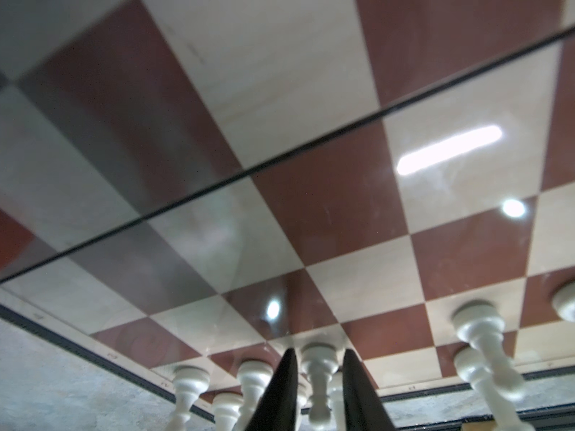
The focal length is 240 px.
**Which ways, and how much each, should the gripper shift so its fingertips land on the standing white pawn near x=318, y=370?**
Move the gripper 0.1 cm right, 0.6 cm down and 0.0 cm forward.

